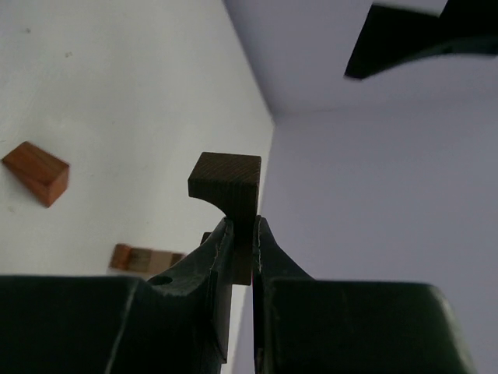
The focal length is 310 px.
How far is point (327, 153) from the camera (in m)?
0.89
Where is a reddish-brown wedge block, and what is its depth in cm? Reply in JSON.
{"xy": [43, 173], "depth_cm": 26.6}
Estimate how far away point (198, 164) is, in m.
0.14
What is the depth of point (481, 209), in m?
0.68
